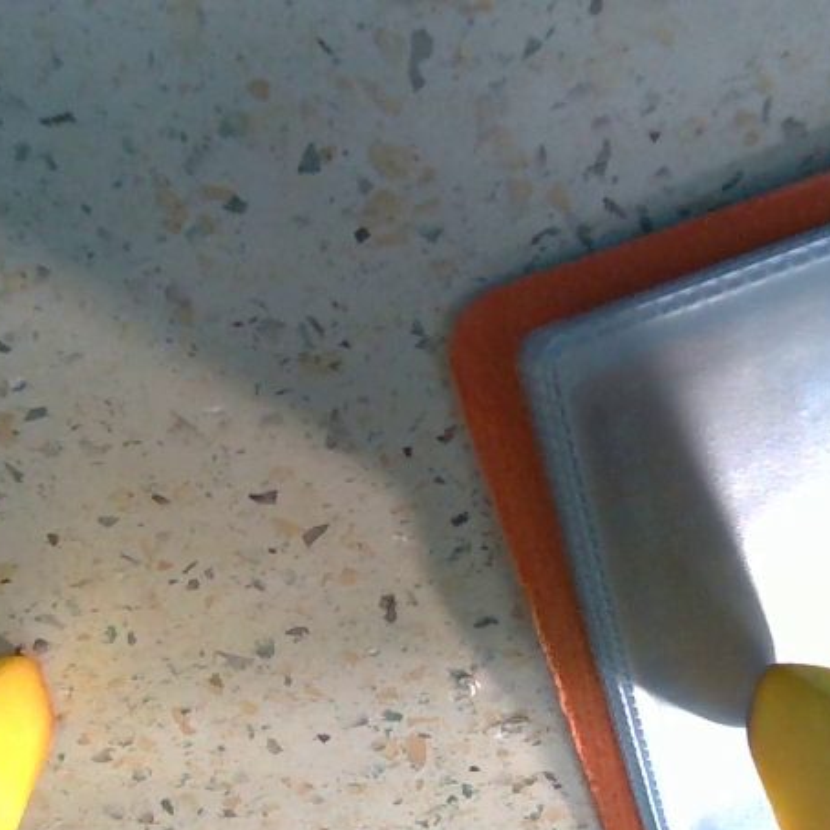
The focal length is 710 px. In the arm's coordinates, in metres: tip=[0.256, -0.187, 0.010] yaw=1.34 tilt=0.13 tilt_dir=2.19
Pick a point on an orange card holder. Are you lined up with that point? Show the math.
Orange card holder: pixel (492, 421)
Where the gripper would land: (393, 685)
Gap right in the picture ≈ 0.012 m
Gap up in the picture ≈ 0.038 m
Picture right, in the arm's axes = (cos(yaw), sin(yaw)) = (cos(1.34), sin(1.34)) = (0.229, 0.973)
Picture up, in the arm's axes = (-sin(yaw), cos(yaw)) = (-0.973, 0.229)
Move = gap right · picture right + gap up · picture up = 0.012 · (0.229, 0.973) + 0.038 · (-0.973, 0.229) = (-0.034, 0.020) m
Target = tip + move = (0.256, -0.187) + (-0.034, 0.020) = (0.222, -0.167) m
Distance to move = √((-0.034)² + 0.020²) = 0.039 m
Lined up (within 0.02 m)? 0.039 ≥ 0.02, so no
